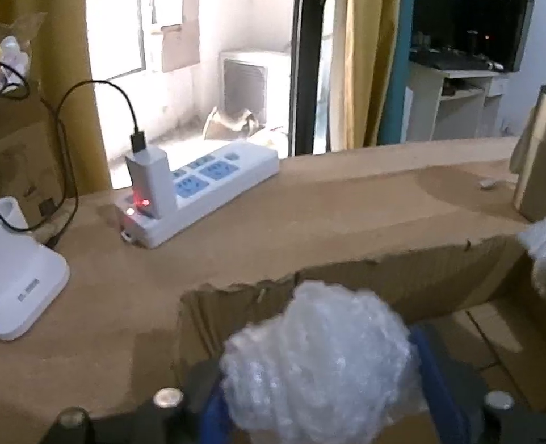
The distance from the camera to the surface at x=74, y=256 comes out to 31.0 cm.
Of the surface at x=440, y=289 and the surface at x=179, y=417, the camera is farther from the surface at x=440, y=289.
The camera sees the surface at x=356, y=81 at a depth of 87.4 cm.
